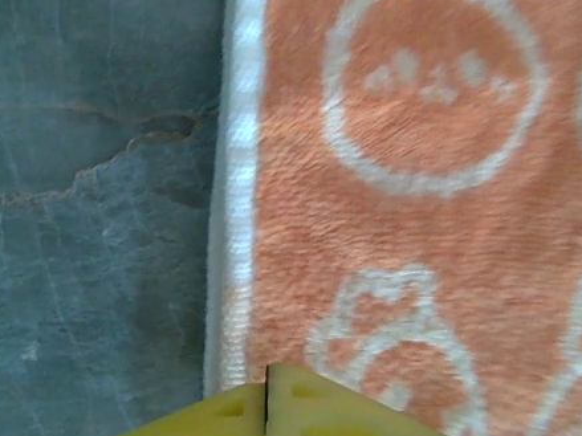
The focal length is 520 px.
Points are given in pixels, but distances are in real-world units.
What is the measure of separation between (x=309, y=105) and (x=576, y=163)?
0.061 metres

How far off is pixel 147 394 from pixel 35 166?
5.3cm

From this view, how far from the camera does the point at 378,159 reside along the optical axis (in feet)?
0.348

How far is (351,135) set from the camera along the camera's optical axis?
104mm

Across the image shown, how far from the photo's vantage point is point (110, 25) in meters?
0.093

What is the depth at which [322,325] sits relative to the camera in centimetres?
11.0

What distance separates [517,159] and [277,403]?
7.3 cm

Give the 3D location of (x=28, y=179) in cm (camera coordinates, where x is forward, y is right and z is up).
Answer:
(9.6, -5.0, 0.7)

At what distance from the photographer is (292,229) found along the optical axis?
0.344 feet

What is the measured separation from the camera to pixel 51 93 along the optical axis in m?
0.093

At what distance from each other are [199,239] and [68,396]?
1.70 inches

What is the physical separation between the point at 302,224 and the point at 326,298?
1.7 cm

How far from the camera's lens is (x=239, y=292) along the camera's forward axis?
10.4cm

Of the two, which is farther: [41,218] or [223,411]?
[41,218]

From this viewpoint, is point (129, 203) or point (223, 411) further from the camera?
point (129, 203)

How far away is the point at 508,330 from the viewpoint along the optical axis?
12.0cm

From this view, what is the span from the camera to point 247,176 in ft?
0.330

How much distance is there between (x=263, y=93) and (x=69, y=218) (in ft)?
0.146

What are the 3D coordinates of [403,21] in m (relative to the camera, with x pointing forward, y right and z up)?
(0.102, 0.022, 0.039)

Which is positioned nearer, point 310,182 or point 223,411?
point 223,411

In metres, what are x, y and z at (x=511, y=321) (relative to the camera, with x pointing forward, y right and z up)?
(0.120, 0.049, -0.023)
